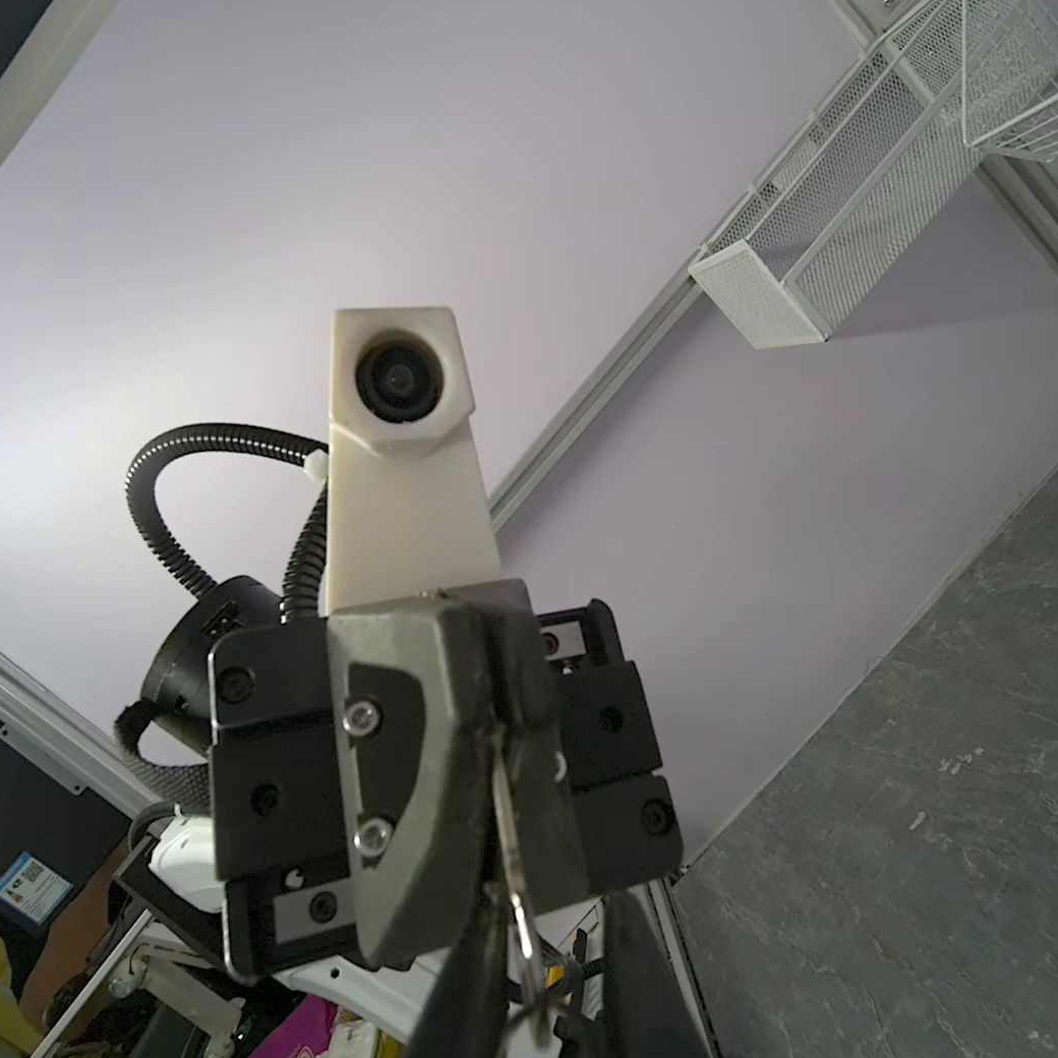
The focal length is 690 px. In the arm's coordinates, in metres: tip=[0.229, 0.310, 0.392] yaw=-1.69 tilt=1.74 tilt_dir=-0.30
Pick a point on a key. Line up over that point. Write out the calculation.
Key: pixel (504, 799)
Where the gripper would land: (544, 931)
Gap right in the image ≈ 0.009 m, after correcting for the viewing angle (in raw pixels, the point is left of the landing spot)
Gap up in the image ≈ 0.002 m
Image right, in the arm's axes = (cos(yaw), sin(yaw)) = (cos(-1.69), sin(-1.69)) = (-0.119, -0.993)
Image up, in the arm's axes = (-sin(yaw), cos(yaw)) = (0.993, -0.119)
Move = gap right × image right + gap up × image up = 0.009 × (-0.119, -0.993) + 0.002 × (0.993, -0.119) = (0.001, -0.009) m
Target = tip + move = (0.229, 0.310) + (0.001, -0.009) = (0.230, 0.301) m
Length of the move = √(0.001² + (-0.009)²) = 0.009 m
Lined up to begin with (within 0.02 m)? 0.009 < 0.02, so yes
